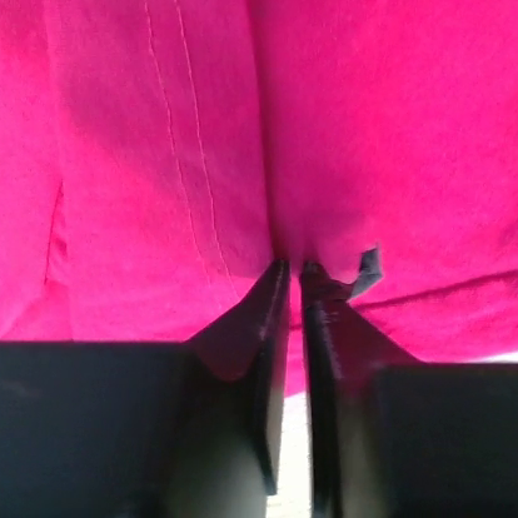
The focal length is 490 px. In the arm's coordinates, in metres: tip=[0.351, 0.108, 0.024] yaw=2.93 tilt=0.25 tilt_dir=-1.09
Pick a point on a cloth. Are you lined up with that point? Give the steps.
Cloth: at (153, 105)
Going straight down, the gripper lands at: (294, 276)
Offset right in the picture ≈ -0.032 m
Offset up in the picture ≈ 0.057 m
Picture right, in the arm's axes = (cos(yaw), sin(yaw)) = (cos(2.93), sin(2.93)) = (-0.978, 0.210)
Picture up, in the arm's axes = (-sin(yaw), cos(yaw)) = (-0.210, -0.978)
Move = offset right × picture right + offset up × picture up = -0.032 × (-0.978, 0.210) + 0.057 × (-0.210, -0.978) = (0.019, -0.062) m
Target = tip + move = (0.351, 0.108) + (0.019, -0.062) = (0.370, 0.046) m
Length of the move = √(0.019² + (-0.062)²) = 0.065 m
Lined up (within 0.02 m)? 0.065 ≥ 0.02, so no
